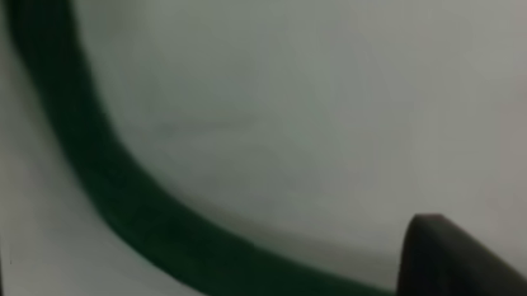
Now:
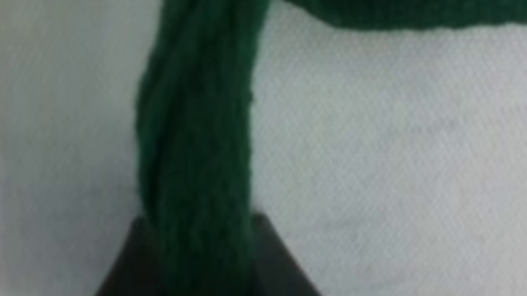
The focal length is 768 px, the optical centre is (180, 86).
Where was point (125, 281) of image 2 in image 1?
on the gripper
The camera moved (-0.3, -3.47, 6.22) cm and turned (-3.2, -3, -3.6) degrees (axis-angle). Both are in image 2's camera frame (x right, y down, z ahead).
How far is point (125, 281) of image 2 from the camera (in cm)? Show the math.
In image 1: it moves with the camera, so can't triangulate
Estimated depth ≈ 9.9 cm
